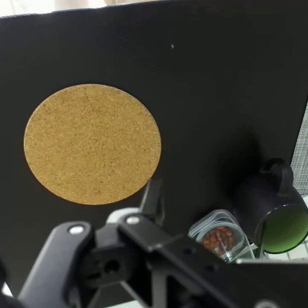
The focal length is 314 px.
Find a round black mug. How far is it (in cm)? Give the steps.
Position in the image: (263, 201)
Opposite edges: (253, 175), (294, 248)
Size in pixels = √((294 - 253)² + (248 - 175)²) = 84 px
Real size ≈ 12.4 cm
Depth = focal length · real size / size in pixels = 314 · 12.4 / 84 = 46.4 cm
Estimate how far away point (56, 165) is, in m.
0.440
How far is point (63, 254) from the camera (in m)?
0.095
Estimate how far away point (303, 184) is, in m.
0.565
